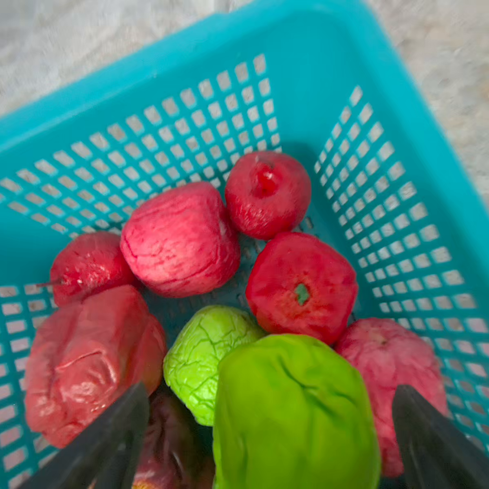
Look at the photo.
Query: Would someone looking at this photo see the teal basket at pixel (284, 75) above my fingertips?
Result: yep
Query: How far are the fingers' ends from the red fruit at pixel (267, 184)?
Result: around 11.9cm
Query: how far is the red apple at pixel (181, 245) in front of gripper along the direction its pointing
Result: around 8.1cm
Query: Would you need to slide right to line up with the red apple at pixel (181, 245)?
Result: nope
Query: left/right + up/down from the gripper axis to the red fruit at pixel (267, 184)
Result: 0.8cm to the left and 4.1cm up
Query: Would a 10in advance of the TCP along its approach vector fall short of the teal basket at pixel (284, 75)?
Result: nope
